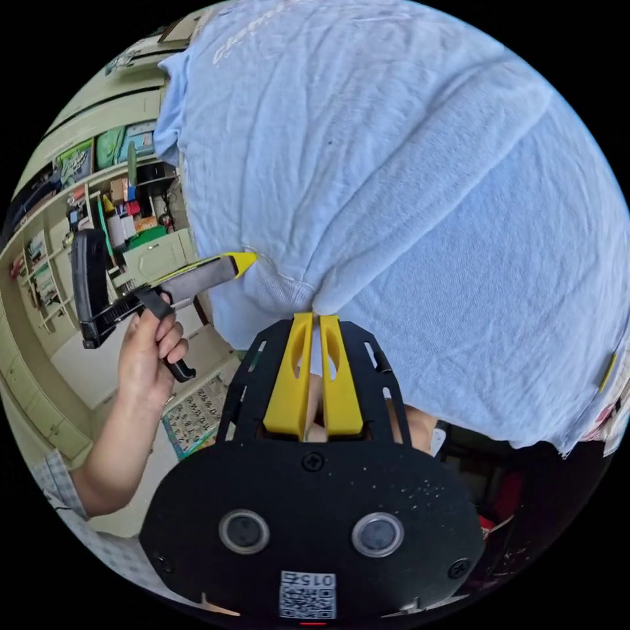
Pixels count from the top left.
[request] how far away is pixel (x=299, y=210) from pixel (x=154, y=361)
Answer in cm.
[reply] 23.7 centimeters.
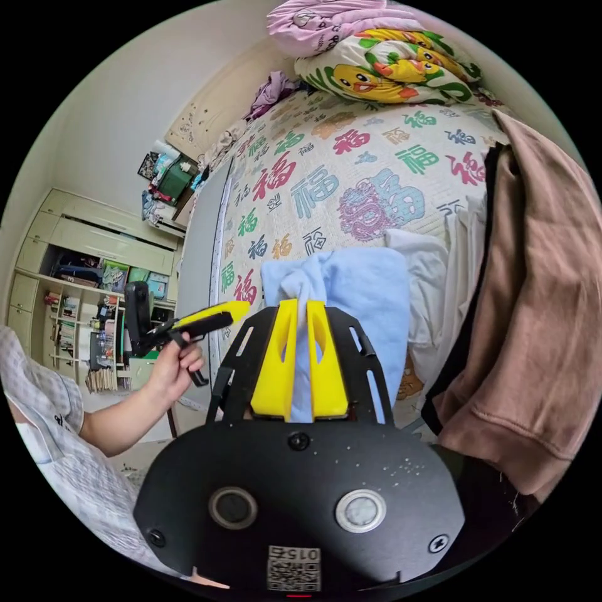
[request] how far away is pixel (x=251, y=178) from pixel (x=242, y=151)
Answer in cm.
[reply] 59.8 centimeters.
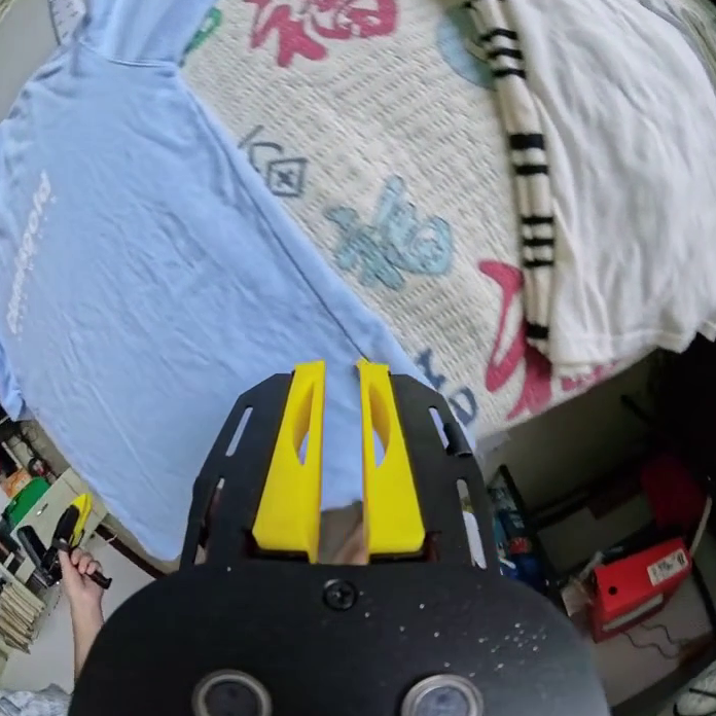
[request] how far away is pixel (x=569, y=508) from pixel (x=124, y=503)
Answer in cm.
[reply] 173.3 centimeters.
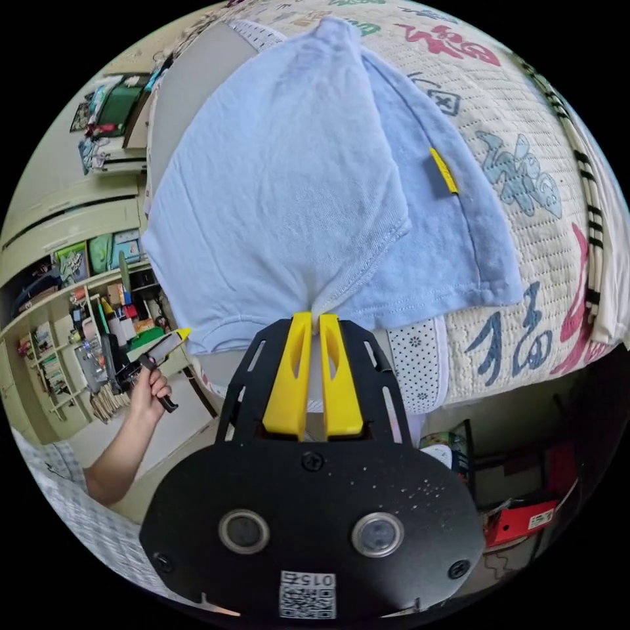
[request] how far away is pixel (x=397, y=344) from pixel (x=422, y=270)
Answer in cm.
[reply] 8.1 centimeters.
